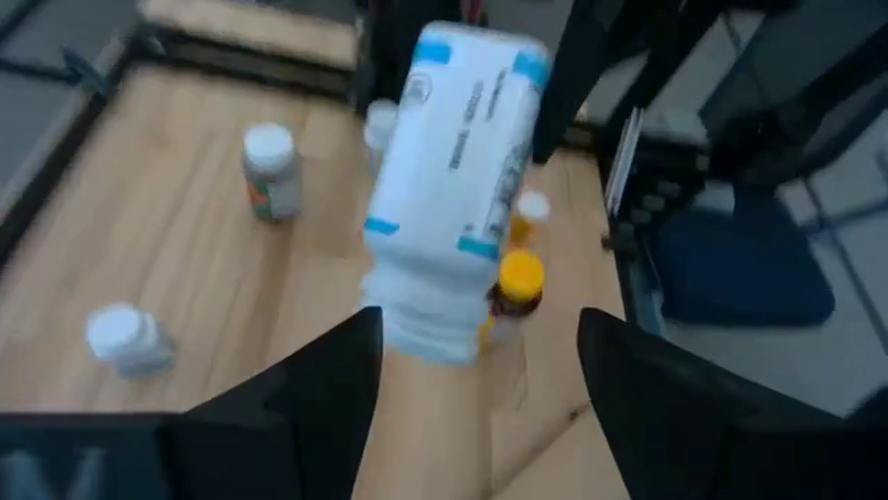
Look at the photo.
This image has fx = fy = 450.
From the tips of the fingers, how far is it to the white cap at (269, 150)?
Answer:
About 43.7 cm straight-line.
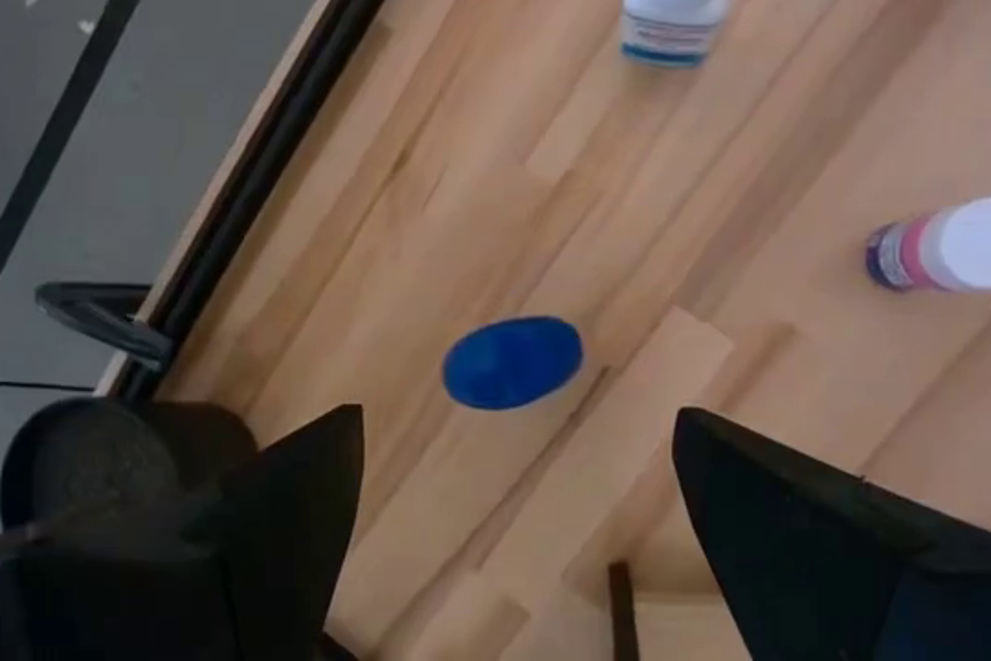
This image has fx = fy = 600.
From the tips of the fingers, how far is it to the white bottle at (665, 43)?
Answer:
About 27.5 cm straight-line.
